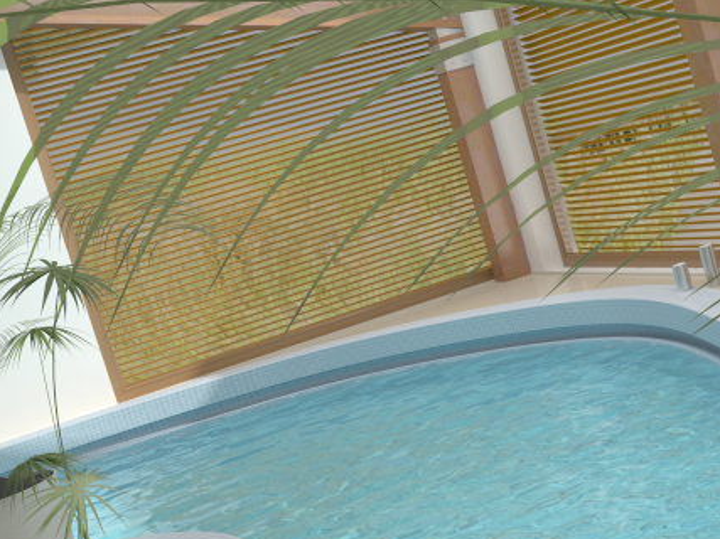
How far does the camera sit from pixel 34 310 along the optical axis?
46.6 feet

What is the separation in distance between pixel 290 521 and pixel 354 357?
4.63 meters

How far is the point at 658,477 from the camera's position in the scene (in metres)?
7.52

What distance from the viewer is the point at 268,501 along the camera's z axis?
31.8ft

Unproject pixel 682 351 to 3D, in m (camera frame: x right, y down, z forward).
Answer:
(2.29, 0.58, 10.47)

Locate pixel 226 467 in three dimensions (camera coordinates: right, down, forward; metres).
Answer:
(-0.98, 1.48, 11.24)

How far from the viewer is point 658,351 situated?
10719mm

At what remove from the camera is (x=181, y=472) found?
11.6m

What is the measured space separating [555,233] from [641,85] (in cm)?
244

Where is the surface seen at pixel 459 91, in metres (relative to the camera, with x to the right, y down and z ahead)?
(1.00, -1.78, 15.03)

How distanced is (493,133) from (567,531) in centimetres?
845

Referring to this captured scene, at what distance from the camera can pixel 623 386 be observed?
390 inches

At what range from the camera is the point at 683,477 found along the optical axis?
7387mm

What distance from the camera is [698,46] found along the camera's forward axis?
0.63 metres

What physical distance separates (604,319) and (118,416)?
4586mm

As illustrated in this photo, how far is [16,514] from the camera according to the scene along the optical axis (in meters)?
7.27
